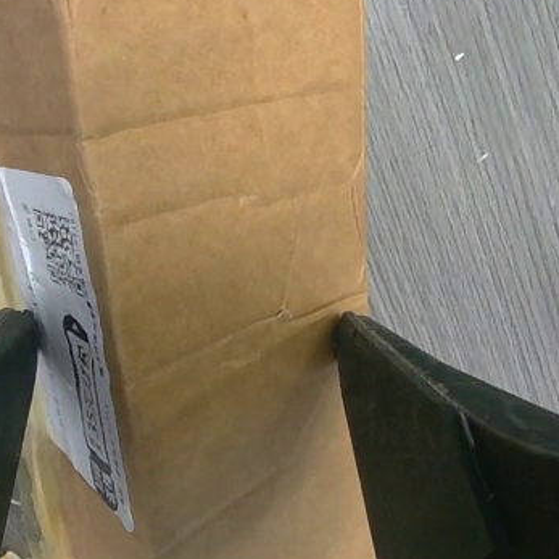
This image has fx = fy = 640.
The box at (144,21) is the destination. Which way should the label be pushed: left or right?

right

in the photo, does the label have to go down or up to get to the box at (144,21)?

up

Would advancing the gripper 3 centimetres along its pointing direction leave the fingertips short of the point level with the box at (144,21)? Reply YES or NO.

NO

